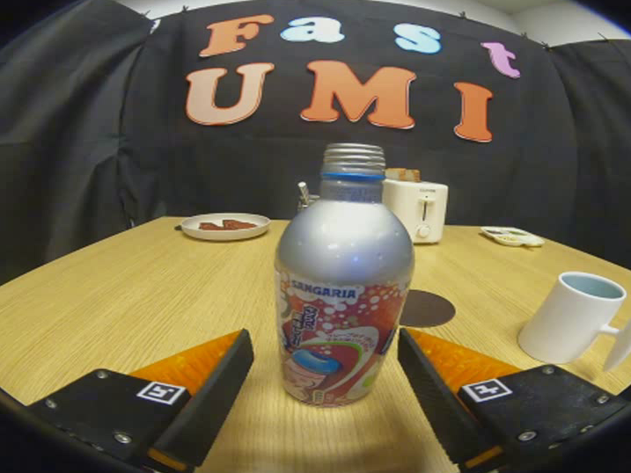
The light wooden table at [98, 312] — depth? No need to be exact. It's 22 centimetres away.
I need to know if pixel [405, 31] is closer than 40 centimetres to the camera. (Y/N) N.
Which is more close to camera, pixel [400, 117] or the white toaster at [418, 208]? Closer: the white toaster at [418, 208]
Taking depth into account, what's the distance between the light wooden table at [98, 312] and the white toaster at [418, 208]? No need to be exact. Straight line: 53 centimetres.
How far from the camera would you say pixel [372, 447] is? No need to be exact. It's 11 centimetres away.
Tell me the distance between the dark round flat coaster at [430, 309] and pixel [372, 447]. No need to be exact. They're about 18 centimetres apart.
